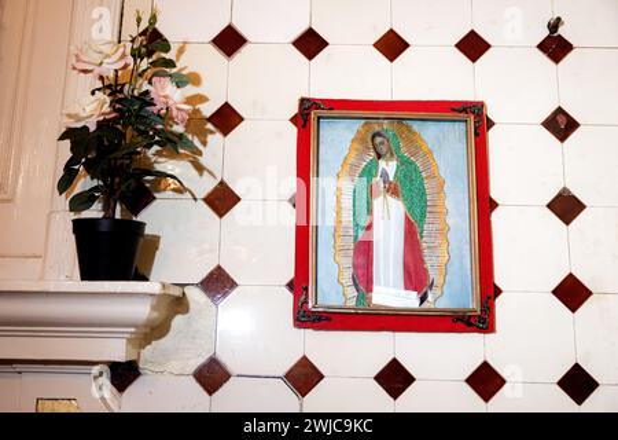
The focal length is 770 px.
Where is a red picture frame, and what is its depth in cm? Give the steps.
Pixel: (482, 224)
Edges: (381, 103), (403, 329)
Size in pixels = √((403 - 381)² + (329 - 103)²) = 227 px
Actual size ≈ 42.3 cm
Distance = focal length × actual size / size in pixels = 770 × 42.3 / 227 = 143.5 cm
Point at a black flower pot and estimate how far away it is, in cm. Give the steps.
Pixel: (107, 248)
Edges: (77, 253), (142, 239)
Size in pixels = √((142 - 77)² + (253 - 239)²) = 66 px
Actual size ≈ 11.3 cm
Distance = focal length × actual size / size in pixels = 770 × 11.3 / 66 = 131.8 cm
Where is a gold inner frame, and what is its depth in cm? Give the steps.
Pixel: (471, 212)
Edges: (383, 112), (405, 314)
Size in pixels = √((405 - 383)² + (314 - 112)²) = 203 px
Actual size ≈ 39.4 cm
Distance = focal length × actual size / size in pixels = 770 × 39.4 / 203 = 149.4 cm
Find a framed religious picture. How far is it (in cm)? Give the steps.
Pixel: (393, 216)
Edges: (385, 103), (401, 329)
Size in pixels = √((401 - 385)² + (329 - 103)²) = 227 px
Actual size ≈ 42.8 cm
Distance = focal length × actual size / size in pixels = 770 × 42.8 / 227 = 145.2 cm
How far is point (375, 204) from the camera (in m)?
1.455
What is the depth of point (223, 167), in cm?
148.4
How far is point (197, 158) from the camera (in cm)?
148.7
